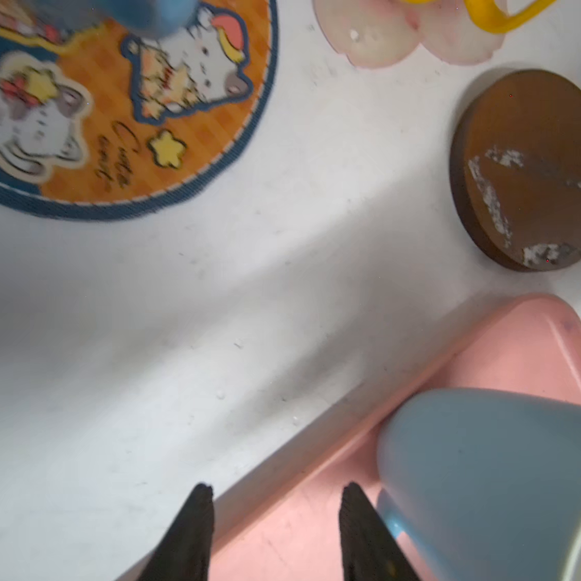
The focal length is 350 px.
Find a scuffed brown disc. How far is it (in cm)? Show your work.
Location: (531, 170)
Opposite edges: (523, 70), (541, 271)
Apparent size = √((541 - 523)² + (271 - 70)²) = 202 px
True size ≈ 10.8 cm
Distance = focal length × true size / apparent size = 350 × 10.8 / 202 = 18.7 cm
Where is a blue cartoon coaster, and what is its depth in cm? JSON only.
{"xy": [83, 106], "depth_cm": 15.4}
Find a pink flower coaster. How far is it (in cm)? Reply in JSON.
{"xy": [375, 37], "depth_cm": 18.7}
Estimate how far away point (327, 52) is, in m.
0.18
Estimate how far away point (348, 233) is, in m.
0.18
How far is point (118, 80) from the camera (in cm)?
15.7
